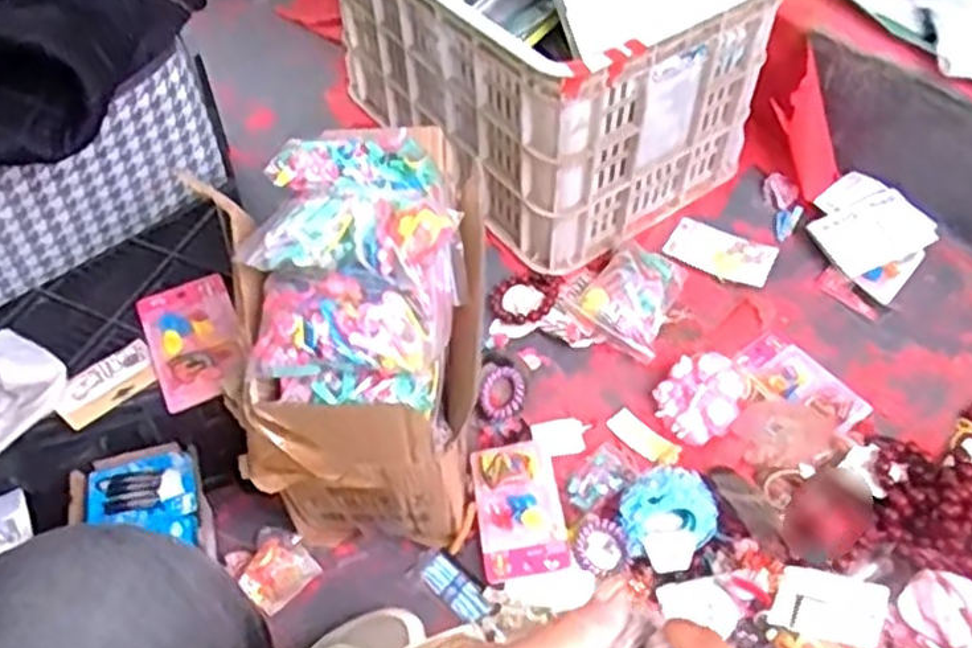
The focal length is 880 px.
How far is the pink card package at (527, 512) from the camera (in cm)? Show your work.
Edge pixels: (506, 445), (530, 576)
Real size ≈ 12.7 cm
Apparent size = √((530 - 506)² + (576 - 445)²) = 133 px
Depth = focal length × real size / apparent size = 880 × 12.7 / 133 = 84.0 cm
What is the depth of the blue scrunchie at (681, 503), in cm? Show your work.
Edge pixels: (617, 514), (719, 514)
Real size ≈ 9.6 cm
Apparent size = 719 - 617 = 102 px
Depth = focal length × real size / apparent size = 880 × 9.6 / 102 = 82.8 cm
